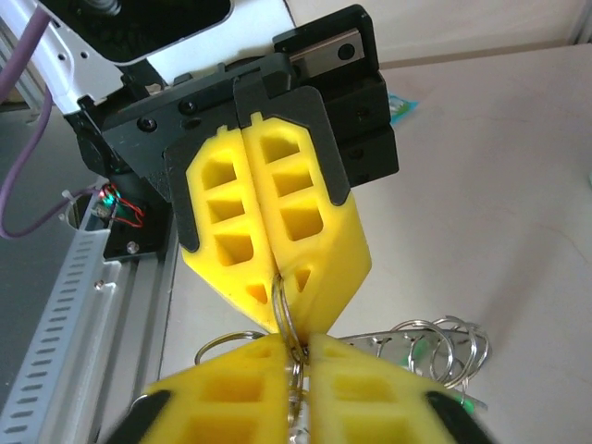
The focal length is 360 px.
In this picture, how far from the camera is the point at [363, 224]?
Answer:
408 mm
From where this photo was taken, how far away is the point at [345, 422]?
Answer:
58 mm
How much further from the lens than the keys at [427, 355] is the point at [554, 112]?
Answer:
230 mm
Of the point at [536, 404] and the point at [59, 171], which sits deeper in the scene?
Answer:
the point at [59, 171]
